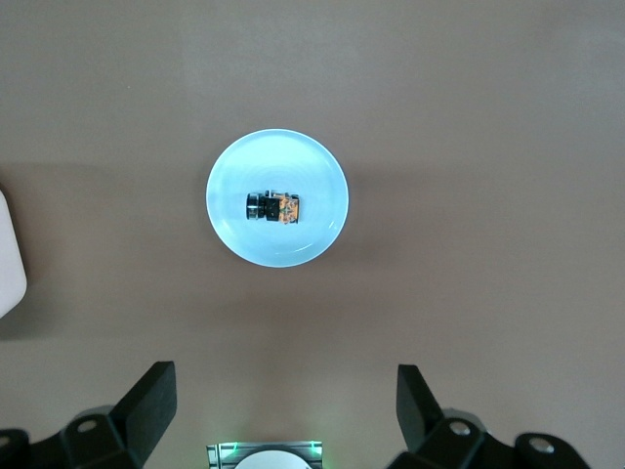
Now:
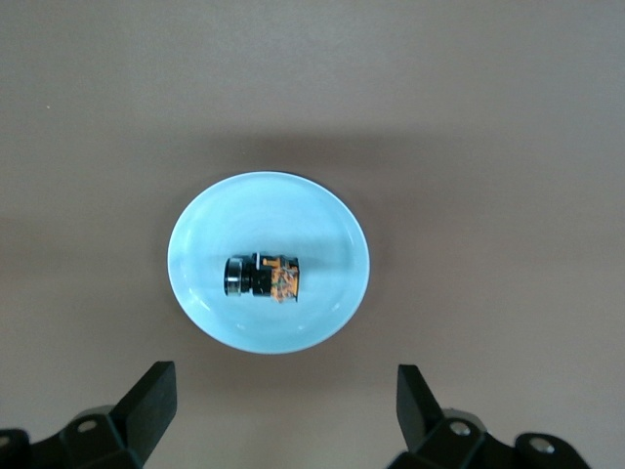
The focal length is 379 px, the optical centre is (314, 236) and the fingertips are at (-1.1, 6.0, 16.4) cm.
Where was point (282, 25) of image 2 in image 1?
[286, 31]
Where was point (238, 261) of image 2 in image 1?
[256, 195]
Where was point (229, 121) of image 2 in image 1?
[250, 96]
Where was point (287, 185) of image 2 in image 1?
[291, 140]
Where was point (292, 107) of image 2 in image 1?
[293, 86]
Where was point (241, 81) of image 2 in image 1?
[259, 68]
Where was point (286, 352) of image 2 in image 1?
[290, 266]
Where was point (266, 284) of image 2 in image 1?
[276, 209]
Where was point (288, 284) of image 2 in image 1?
[291, 210]
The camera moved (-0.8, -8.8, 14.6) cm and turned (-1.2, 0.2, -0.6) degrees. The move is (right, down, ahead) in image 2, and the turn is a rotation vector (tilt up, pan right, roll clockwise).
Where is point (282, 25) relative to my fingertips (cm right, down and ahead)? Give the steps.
Match in image 1: (286, 31)
Lens distortion: small
Corrected for the turn = (286, 31) rotated by (1.2, -0.2, 0.6) degrees = (287, 20)
Shift in x = 287 − 282 = 5 px, too small to triangulate
Depth by eye ≈ 29.5 cm
Right of the camera = (x − centre x) × depth ÷ focal length = (282 − 314) × 29.5 ÷ 379 = -2.5 cm
Down from the camera = (y − centre y) × depth ÷ focal length = (25 − 236) × 29.5 ÷ 379 = -16.4 cm
Offset = (right, down, depth) − fingertips = (-2.5, -16.4, 29.5) − (-1.1, 6.0, 16.4) = (-1.4, -22.4, 13.1) cm
If I closed now, would that point be between the fingertips? no
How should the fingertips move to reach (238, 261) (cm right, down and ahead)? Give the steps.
Match in image 1: (256, 195)
Lens distortion: small
Corrected for the turn = (256, 195) rotated by (1.2, -0.2, 0.6) degrees = (255, 186)
Shift in y = 186 − 261 = -75 px
Pixels from centre = 186 − 236 = -50 px
Depth = (focal length × move down − pixels from centre × move ahead) ÷ shift = (379 × (-8.8) − (-50) × 14.6) ÷ (-75) = (-3335.2 − (-730)) ÷ (-75) = -2605.2 ÷ (-75) = 34.7 cm
Right of the camera = (x − centre x) × depth ÷ focal length = (238 − 314) × 34.7 ÷ 379 = -7.0 cm
Down from the camera = (y − centre y) × depth ÷ focal length = (261 − 236) × 34.7 ÷ 379 = 2.3 cm
Offset = (right, down, depth) − fingertips = (-7.0, 2.3, 34.7) − (-1.1, 6.0, 16.4) = (-5.9, -3.7, 18.3) cm
If I closed now, would that point be between the fingertips? no
